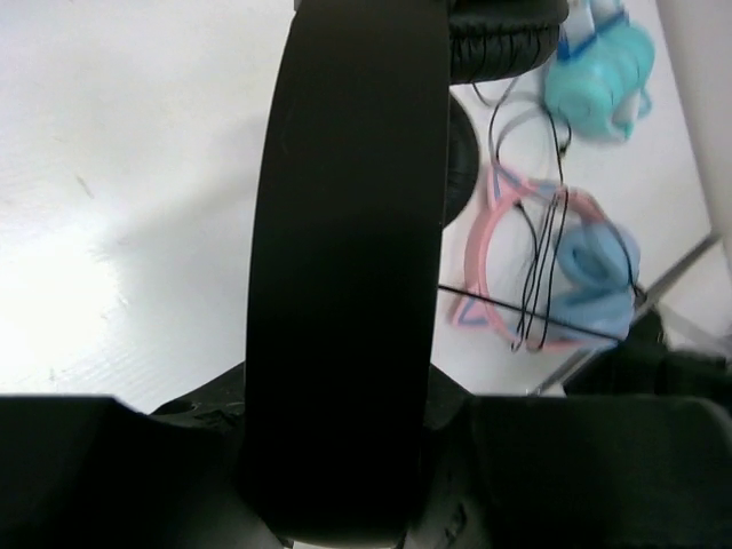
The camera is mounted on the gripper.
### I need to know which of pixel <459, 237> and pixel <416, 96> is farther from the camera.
pixel <459, 237>

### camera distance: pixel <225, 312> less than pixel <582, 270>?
yes

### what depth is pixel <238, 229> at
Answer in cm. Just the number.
36.0

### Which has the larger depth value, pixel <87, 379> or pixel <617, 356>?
pixel <617, 356>

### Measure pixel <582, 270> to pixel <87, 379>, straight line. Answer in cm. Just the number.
49.3

